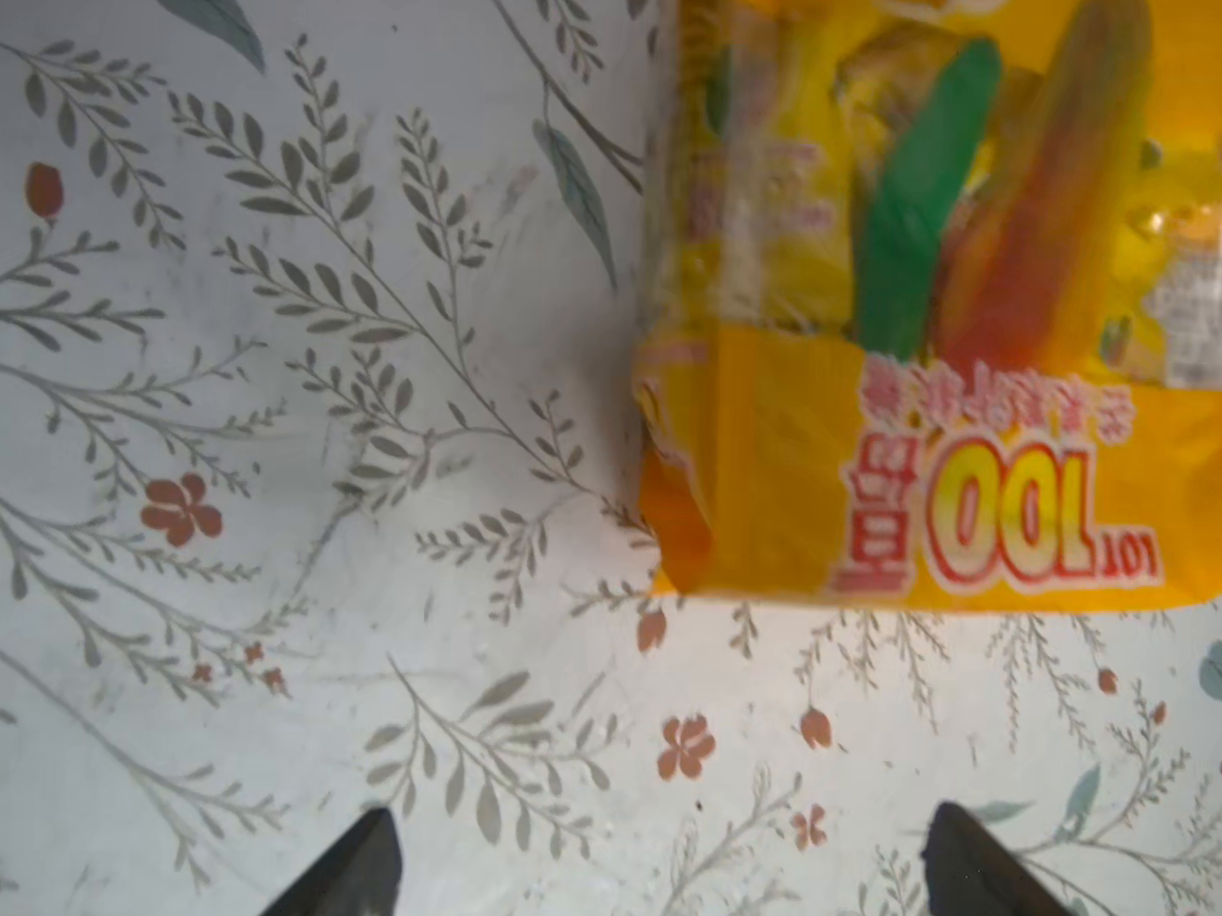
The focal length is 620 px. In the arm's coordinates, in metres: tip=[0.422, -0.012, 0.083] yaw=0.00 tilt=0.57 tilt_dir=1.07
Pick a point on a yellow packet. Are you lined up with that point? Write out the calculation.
Yellow packet: at (952, 432)
Where the gripper would land: (579, 711)
Offset right in the picture ≈ 0.057 m
Offset up in the picture ≈ 0.060 m
Picture right, in the arm's axes = (cos(yaw), sin(yaw)) = (cos(0.00), sin(0.00)) = (1.000, 0.000)
Picture up, in the arm's axes = (-sin(yaw), cos(yaw)) = (0.000, 1.000)
Move = offset right × picture right + offset up × picture up = 0.057 × (1.000, 0.000) + 0.060 × (0.000, 1.000) = (0.057, 0.060) m
Goal = tip + move = (0.422, -0.012) + (0.057, 0.060) = (0.479, 0.048) m
Distance to move = √(0.057² + 0.060²) = 0.083 m
Lined up (within 0.02 m)? 0.083 ≥ 0.02, so no
